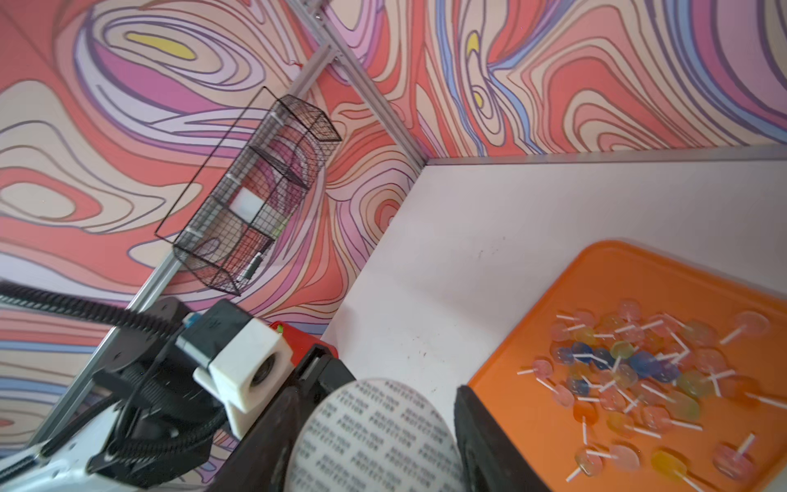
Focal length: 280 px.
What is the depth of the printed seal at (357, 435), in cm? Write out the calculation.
Physical size ~ 4.2 cm
Endpoints: (299, 435), (452, 435)
Size in pixels = 452 - 299 = 153 px
Depth = focal length * physical size / size in pixels = 280 * 4.2 / 153 = 7.7 cm
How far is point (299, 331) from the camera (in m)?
0.606
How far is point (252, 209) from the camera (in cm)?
50.3
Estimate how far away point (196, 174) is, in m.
0.544
